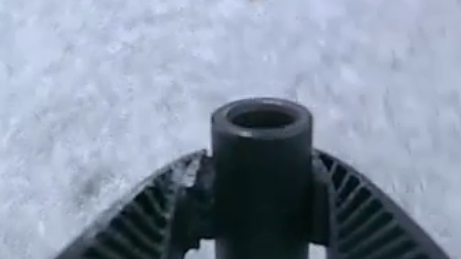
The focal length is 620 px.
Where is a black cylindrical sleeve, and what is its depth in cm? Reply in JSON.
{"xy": [262, 228], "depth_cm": 11.2}
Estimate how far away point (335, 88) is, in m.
0.303
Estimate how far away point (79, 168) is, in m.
0.284
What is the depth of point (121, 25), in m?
0.365
